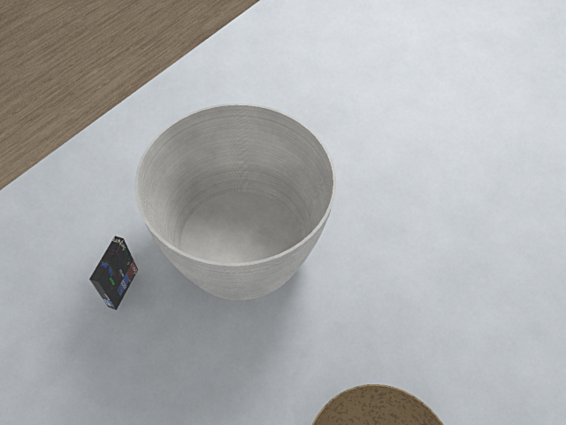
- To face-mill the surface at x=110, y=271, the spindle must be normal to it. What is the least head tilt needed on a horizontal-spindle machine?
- 1°.
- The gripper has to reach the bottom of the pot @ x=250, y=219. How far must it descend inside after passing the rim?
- 11.7 centimeters.
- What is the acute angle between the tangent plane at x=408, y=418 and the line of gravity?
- 43°.
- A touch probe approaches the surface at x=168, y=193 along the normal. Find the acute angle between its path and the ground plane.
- 11°.
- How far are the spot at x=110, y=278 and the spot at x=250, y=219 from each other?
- 16.3 centimeters.
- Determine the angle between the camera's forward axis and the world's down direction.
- 33°.
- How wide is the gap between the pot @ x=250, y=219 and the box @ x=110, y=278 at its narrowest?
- 2.8 centimeters.
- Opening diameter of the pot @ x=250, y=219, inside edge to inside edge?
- 17.1 centimeters.
